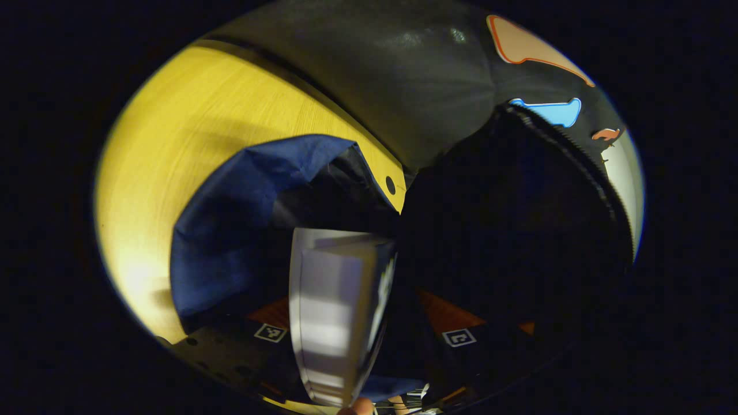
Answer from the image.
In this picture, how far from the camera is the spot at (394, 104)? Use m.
around 0.281 m
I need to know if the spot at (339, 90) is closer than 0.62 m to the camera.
yes
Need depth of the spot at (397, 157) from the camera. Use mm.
around 481 mm
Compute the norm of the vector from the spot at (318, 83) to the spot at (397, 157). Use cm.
around 30.7 cm
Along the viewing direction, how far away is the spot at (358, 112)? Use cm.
around 31.1 cm
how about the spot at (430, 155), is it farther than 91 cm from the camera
no
